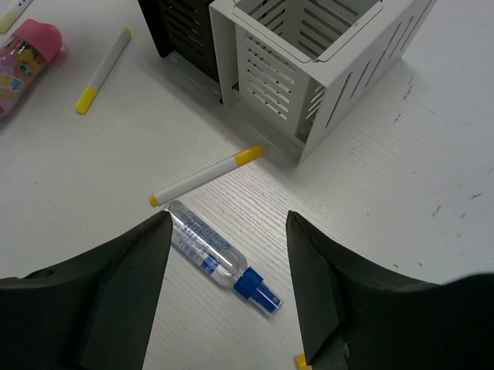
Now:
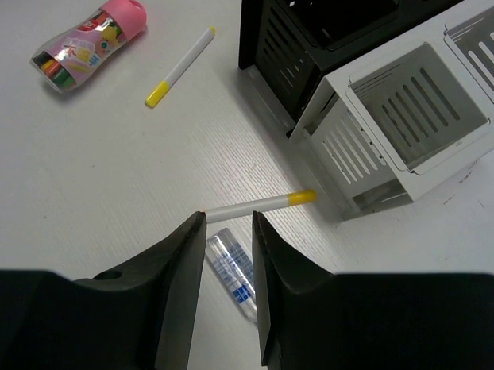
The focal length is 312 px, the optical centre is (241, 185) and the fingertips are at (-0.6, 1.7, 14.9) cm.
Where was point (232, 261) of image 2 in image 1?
[193, 233]
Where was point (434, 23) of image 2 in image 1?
out of view
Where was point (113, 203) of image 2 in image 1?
[61, 212]
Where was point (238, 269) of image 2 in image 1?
[201, 240]
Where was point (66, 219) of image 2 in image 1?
[15, 241]
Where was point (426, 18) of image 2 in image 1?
out of view
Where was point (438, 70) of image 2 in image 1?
out of view
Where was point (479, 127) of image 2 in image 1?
[372, 6]
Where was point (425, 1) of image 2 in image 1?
out of view
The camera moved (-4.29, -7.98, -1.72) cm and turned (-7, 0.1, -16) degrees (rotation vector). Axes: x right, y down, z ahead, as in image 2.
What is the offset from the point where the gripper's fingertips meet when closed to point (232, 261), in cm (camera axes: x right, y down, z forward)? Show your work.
Match in image 1: (193, 233)
Lens distortion: small
With the camera's turn undone = (193, 233) rotated by (7, -0.1, 16) degrees = (187, 180)
Parallax in y = 180 - 261 = -81 px
Pixels from centre = 180 - 185 = -5 px
Depth = (focal length · move down - pixels from centre · move ahead) / parallax = (312 · (-7.98) - (-5) · (-1.72)) / (-81) = (-2489.76 - 8.6) / (-81) = -2498.36 / (-81) = 30.8 cm
Right of the camera = (x - centre x) · depth / focal length = (232 - 241) · 30.8 / 312 = -0.9 cm
Down from the camera = (y - centre y) · depth / focal length = (261 - 185) · 30.8 / 312 = 7.5 cm
Offset = (right, down, depth) - fingertips = (-0.9, 7.5, 30.8) - (-0.6, 1.7, 14.9) = (-0.3, 5.8, 15.9) cm
Would the fingertips close on that exact spot? no
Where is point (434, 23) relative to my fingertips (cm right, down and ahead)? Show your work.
Match in image 1: out of view, so can't triangulate
Estimated depth ≈ 23.7 cm
Right of the camera ≈ 14.8 cm
Down from the camera ≈ -12.5 cm
Offset = (right, down, depth) - fingertips = (14.8, -12.5, 23.7) - (-0.6, 1.7, 14.9) = (15.4, -14.2, 8.8) cm
Would the fingertips close on that exact spot? no
